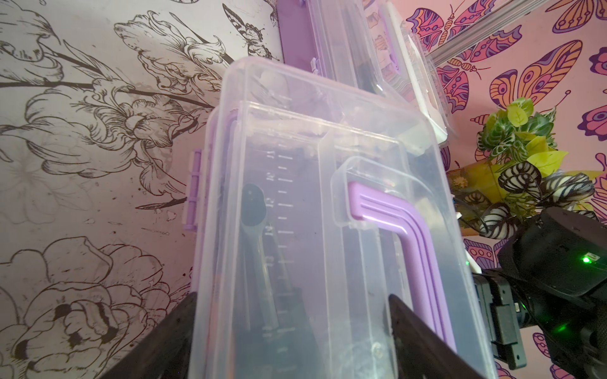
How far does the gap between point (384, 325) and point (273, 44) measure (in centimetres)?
34.6

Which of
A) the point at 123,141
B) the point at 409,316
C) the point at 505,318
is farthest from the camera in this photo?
the point at 505,318

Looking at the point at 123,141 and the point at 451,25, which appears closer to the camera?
the point at 123,141

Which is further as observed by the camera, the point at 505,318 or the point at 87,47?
the point at 505,318

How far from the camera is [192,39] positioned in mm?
227

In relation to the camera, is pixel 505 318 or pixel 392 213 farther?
pixel 505 318

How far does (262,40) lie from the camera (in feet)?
0.997

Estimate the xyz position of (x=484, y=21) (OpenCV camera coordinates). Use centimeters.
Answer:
(52.5, -42.4, 58.4)

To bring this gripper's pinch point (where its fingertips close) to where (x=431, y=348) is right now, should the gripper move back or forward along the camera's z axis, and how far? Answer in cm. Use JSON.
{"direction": "back", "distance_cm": 3.0}

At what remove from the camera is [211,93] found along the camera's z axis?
226 millimetres

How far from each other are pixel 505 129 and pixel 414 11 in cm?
41.9

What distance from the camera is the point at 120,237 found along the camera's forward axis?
0.480ft

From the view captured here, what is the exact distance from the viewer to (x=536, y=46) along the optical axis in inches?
21.35

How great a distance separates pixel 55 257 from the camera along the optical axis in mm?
125

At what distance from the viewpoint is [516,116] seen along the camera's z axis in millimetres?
441

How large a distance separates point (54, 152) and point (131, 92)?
0.067 meters

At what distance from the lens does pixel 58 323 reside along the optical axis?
119 millimetres

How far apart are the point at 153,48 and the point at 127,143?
0.312 feet

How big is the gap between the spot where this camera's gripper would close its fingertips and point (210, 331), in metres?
0.035

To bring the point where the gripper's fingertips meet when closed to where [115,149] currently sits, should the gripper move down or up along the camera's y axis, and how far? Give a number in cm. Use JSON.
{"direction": "up", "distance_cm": 7.6}

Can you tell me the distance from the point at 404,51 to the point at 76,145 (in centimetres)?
44.7

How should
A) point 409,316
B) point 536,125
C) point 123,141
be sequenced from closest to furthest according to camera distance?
point 409,316 → point 123,141 → point 536,125

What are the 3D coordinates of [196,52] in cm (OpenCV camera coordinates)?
(-10.3, -13.3, 22.7)

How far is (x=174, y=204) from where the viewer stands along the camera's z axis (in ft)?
0.571

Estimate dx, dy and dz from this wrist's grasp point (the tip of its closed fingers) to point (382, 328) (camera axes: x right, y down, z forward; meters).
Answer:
(0.057, 0.035, 0.041)

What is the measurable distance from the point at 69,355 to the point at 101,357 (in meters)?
0.015

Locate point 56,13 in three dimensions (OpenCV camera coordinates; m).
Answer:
(-0.175, -0.119, 0.156)
